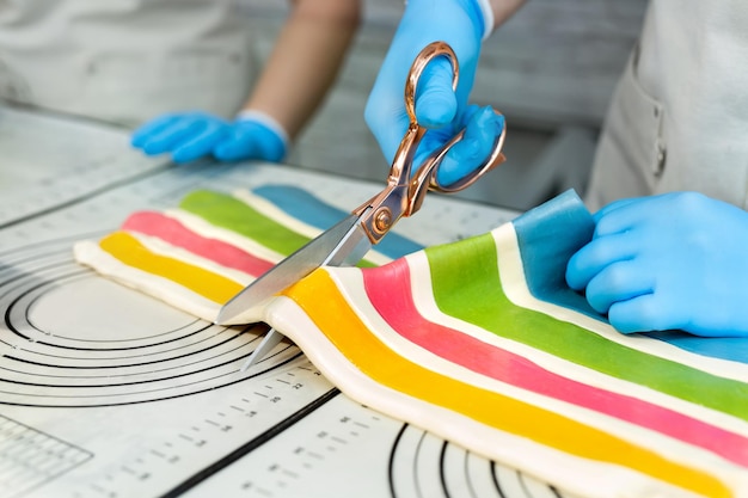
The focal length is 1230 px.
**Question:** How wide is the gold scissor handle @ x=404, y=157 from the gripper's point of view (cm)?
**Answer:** About 4.9 cm.

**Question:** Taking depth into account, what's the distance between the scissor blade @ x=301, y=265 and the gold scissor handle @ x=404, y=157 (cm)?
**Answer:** About 9.5 cm.

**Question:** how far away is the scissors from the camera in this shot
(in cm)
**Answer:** About 71.3 cm.

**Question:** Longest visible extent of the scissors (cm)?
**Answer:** About 21.6 cm.

